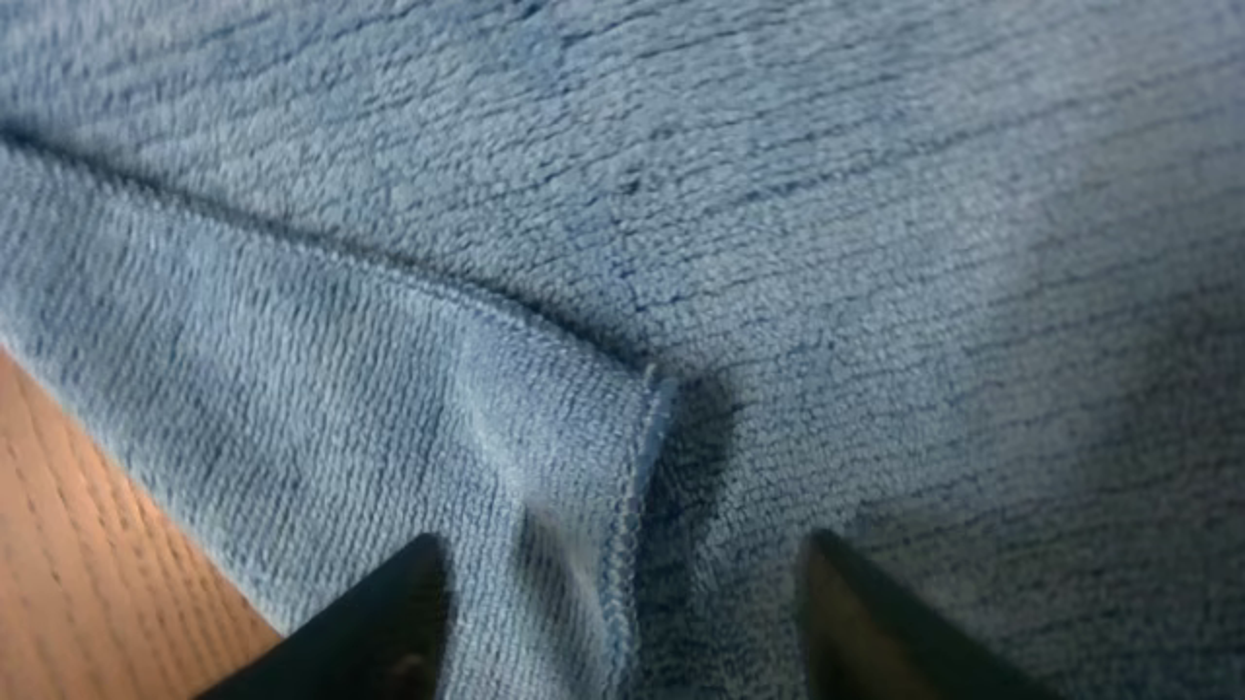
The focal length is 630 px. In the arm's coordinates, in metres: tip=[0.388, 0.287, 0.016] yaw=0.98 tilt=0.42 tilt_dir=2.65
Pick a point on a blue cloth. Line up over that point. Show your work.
Blue cloth: pixel (399, 224)
Where the gripper would land: (621, 535)
Gap right in the image ≈ -0.043 m
Gap up in the image ≈ 0.058 m
Image right, in the arm's axes = (cos(yaw), sin(yaw)) = (cos(0.98), sin(0.98)) = (0.557, 0.830)
Image up, in the arm's axes = (-sin(yaw), cos(yaw)) = (-0.830, 0.557)
Move = gap right * image right + gap up * image up = -0.043 * (0.557, 0.830) + 0.058 * (-0.830, 0.557) = (-0.072, -0.003) m
New position = tip + move = (0.388, 0.287) + (-0.072, -0.003) = (0.316, 0.284) m
Length of the move = sqrt((-0.072)^2 + (-0.003)^2) = 0.072 m
Lined up before moving (within 0.02 m)? 0.072 >= 0.02, so no
